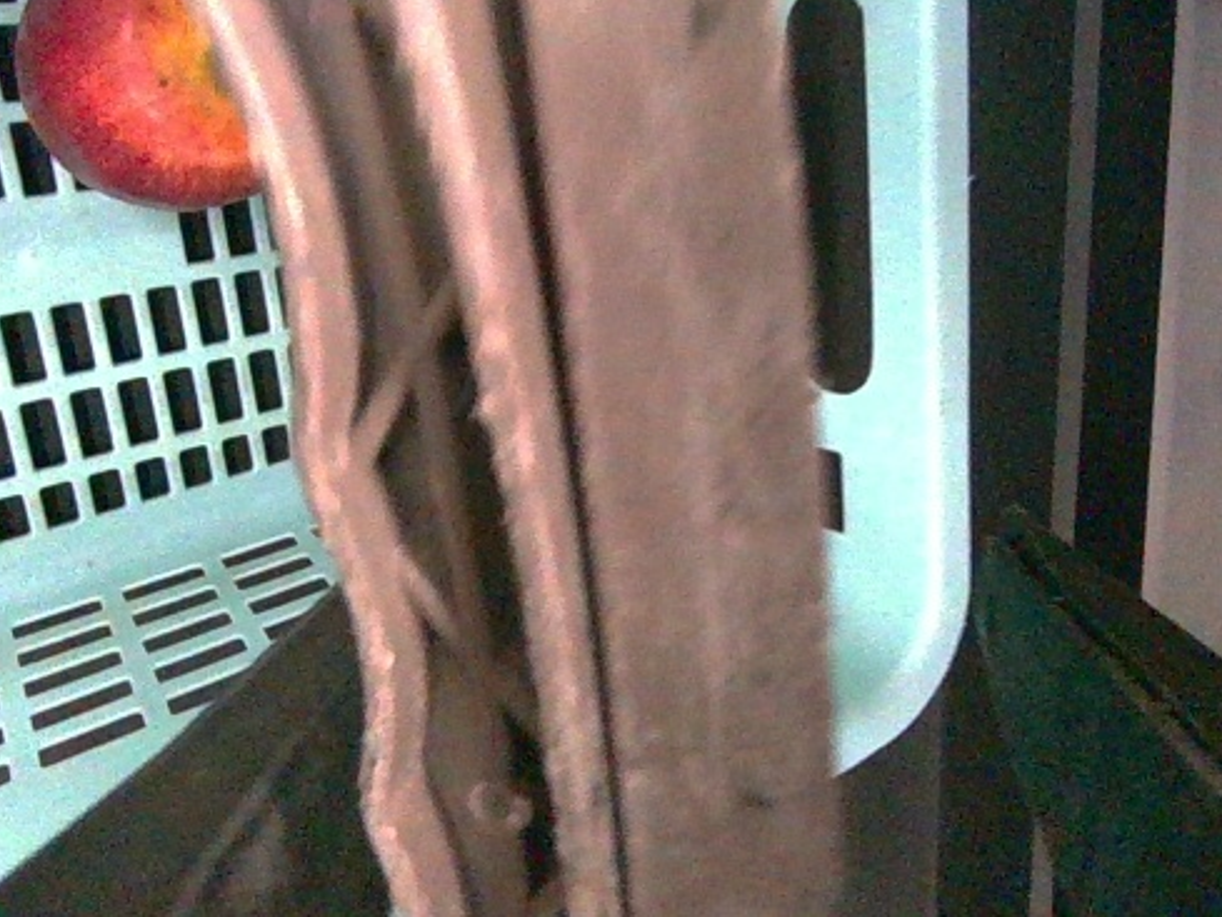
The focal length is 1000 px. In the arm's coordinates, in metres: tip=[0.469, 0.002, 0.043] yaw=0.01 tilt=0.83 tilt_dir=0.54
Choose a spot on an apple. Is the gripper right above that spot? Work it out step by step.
Apple: at (136, 68)
Where the gripper would land: (31, 293)
Offset right in the picture ≈ 0.012 m
Offset up in the picture ≈ 0.062 m
Picture right, in the arm's axes = (cos(yaw), sin(yaw)) = (cos(0.01), sin(0.01)) = (1.000, 0.010)
Picture up, in the arm's axes = (-sin(yaw), cos(yaw)) = (-0.010, 1.000)
Move = offset right * picture right + offset up * picture up = 0.012 * (1.000, 0.010) + 0.062 * (-0.010, 1.000) = (0.011, 0.062) m
Target = tip + move = (0.469, 0.002) + (0.011, 0.062) = (0.480, 0.064) m
Distance to move = sqrt(0.011^2 + 0.062^2) = 0.063 m
Lined up (within 0.02 m)? 0.063 >= 0.02, so no
